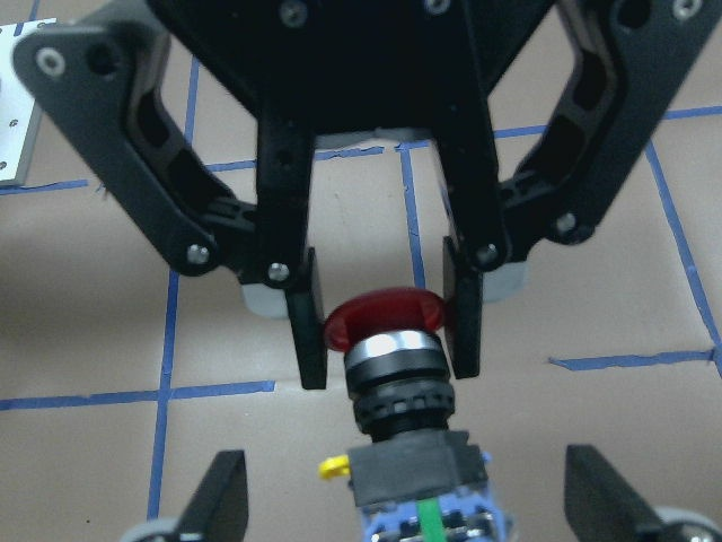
Is the gap between the fingertips and the blue-white terminal block located at (x=423, y=514) smaller than 6.6 centimetres?
yes
